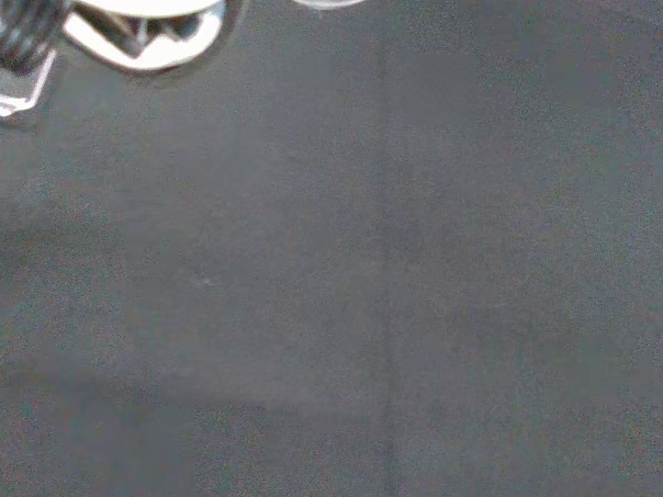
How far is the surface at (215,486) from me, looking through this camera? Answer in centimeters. That's 29.7 centimeters.
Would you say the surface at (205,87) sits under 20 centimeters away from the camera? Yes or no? no
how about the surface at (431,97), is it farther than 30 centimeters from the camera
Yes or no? yes
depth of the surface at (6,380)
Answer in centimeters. 29.2 centimeters or so.
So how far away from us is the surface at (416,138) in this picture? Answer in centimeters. It's roughly 45.1 centimeters from the lens.
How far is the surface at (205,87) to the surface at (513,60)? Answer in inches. ~10.1 inches
